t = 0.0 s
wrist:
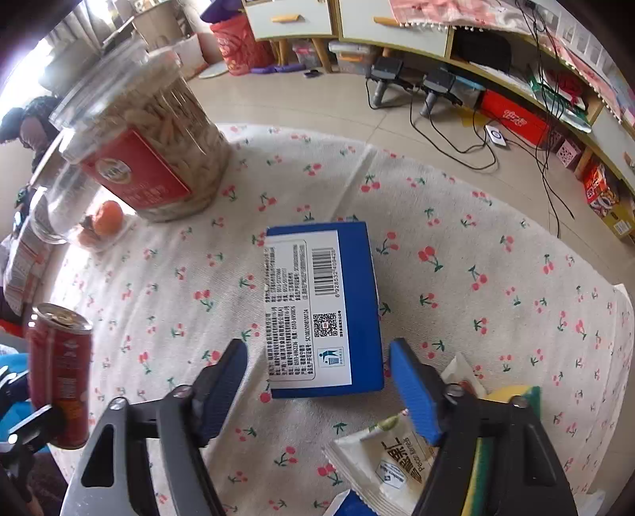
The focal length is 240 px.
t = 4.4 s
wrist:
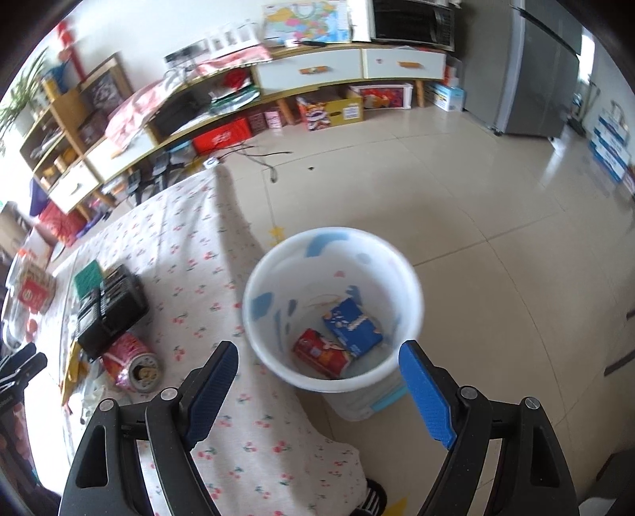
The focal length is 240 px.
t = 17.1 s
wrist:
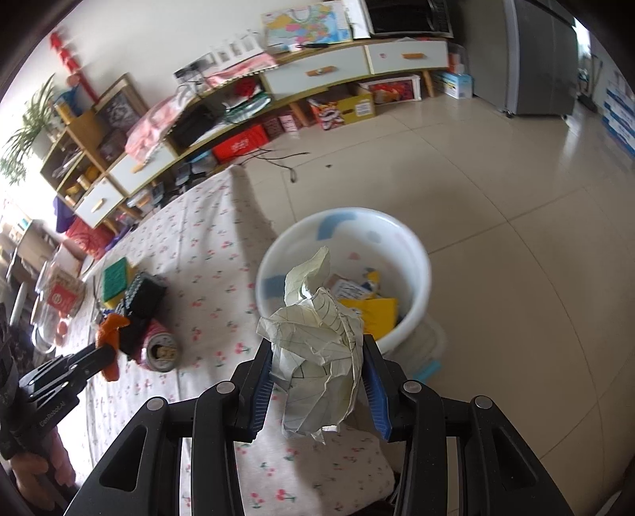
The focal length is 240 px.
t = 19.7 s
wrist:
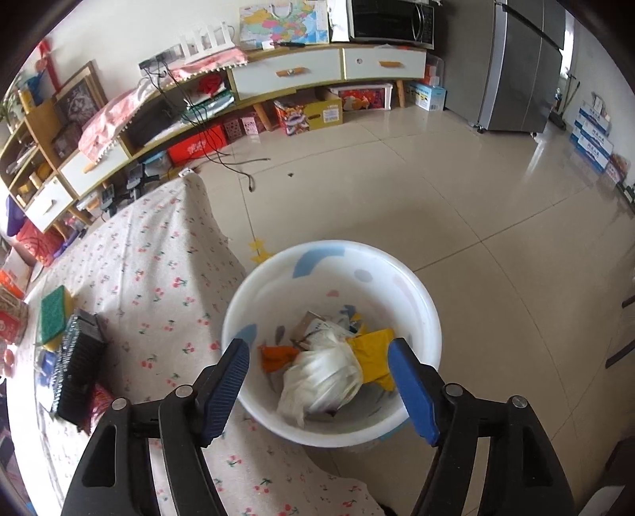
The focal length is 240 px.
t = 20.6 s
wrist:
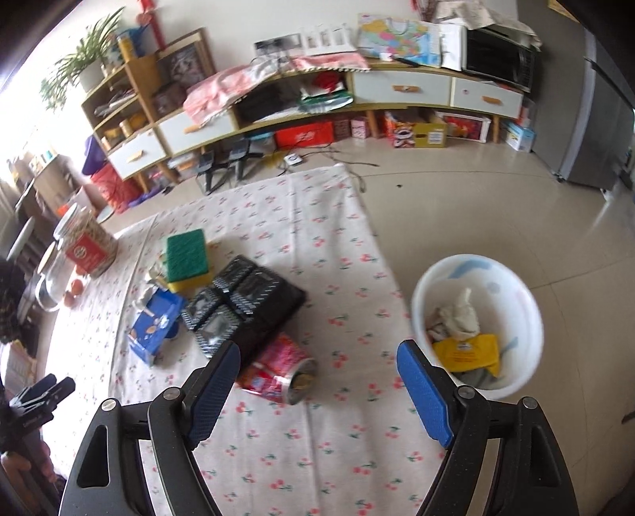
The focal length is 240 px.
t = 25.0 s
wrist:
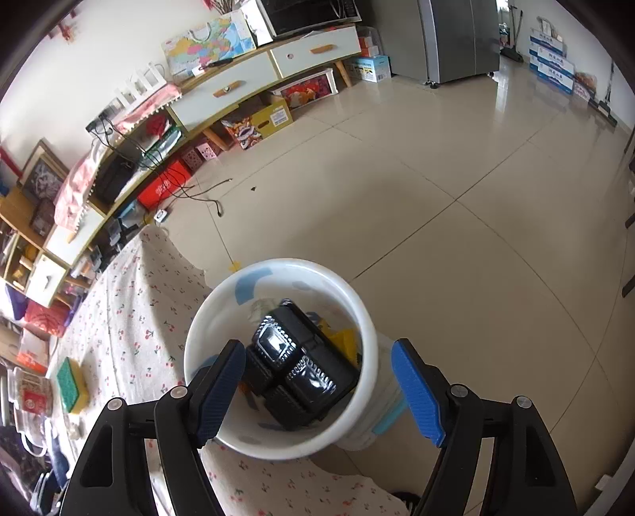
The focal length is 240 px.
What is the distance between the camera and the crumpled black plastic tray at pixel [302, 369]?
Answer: Roughly 220 mm from the viewpoint.
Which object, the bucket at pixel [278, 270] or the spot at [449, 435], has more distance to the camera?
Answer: The bucket at pixel [278, 270], I'd say.
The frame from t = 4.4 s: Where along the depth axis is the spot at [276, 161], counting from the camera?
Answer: Looks like 885 mm.
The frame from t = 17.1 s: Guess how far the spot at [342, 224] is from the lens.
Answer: It's about 308 mm away.
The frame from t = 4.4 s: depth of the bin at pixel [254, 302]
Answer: 254 mm.
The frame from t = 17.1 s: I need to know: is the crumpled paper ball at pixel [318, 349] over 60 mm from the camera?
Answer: yes
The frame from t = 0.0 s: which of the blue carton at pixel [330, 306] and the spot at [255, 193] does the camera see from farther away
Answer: The more distant is the spot at [255, 193].
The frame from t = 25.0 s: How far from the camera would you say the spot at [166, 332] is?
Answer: Roughly 239 mm from the viewpoint.
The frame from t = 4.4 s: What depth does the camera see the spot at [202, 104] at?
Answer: Somewhere near 855 mm.
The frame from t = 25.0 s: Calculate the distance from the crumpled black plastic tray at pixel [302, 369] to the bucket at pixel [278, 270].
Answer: Looks like 100 mm.
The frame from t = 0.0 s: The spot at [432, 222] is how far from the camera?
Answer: Close to 149 mm.
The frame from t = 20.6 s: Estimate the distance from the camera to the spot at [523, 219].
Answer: Looks like 668 mm.
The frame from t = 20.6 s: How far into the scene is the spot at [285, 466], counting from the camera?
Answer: About 173 mm from the camera.
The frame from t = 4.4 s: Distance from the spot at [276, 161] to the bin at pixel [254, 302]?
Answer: Roughly 808 mm.
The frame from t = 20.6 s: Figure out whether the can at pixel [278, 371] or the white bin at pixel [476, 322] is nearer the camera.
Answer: The can, it seems.
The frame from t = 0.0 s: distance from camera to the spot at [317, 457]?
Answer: Roughly 118 mm.
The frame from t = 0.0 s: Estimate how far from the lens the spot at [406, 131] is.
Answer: Roughly 585 mm from the viewpoint.
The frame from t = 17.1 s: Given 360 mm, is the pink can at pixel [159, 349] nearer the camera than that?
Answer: yes
